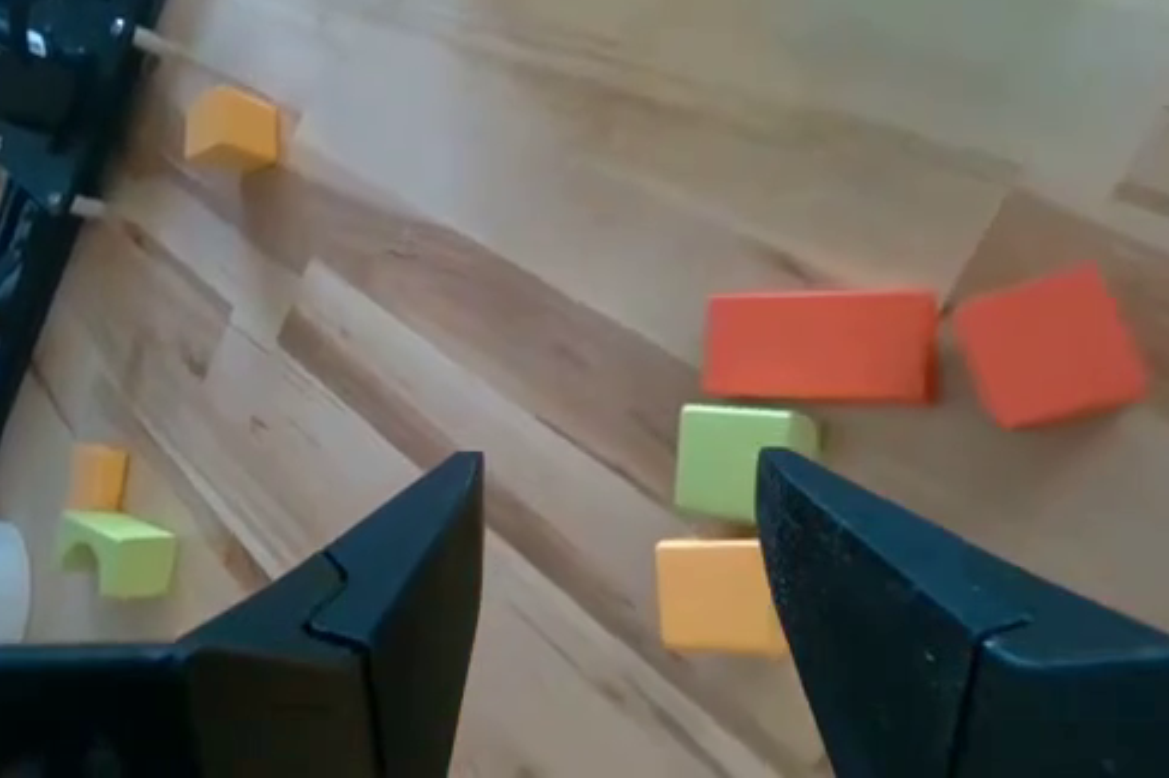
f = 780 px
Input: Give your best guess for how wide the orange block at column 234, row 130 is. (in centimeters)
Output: ~4.6 cm
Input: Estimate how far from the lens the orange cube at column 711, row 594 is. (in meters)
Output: ~0.207 m
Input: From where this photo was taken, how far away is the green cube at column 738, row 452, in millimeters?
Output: ~207 mm
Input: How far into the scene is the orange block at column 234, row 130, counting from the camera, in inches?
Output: ~14.6 in
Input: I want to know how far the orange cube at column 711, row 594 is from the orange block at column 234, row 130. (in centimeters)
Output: ~30.5 cm
